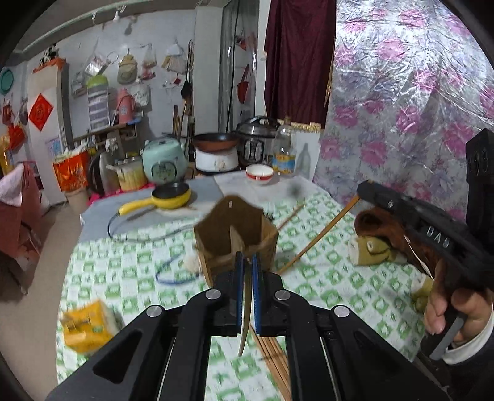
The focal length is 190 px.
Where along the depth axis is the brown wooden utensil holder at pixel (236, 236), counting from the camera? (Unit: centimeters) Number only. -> 34.2
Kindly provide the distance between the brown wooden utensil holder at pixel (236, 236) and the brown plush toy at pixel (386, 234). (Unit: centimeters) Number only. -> 37.1
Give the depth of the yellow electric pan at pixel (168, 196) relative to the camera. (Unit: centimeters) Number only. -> 63.5
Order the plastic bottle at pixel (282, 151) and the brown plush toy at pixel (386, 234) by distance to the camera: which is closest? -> brown plush toy
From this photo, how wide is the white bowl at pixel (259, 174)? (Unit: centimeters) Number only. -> 11.6
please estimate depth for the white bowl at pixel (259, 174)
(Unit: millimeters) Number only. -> 788
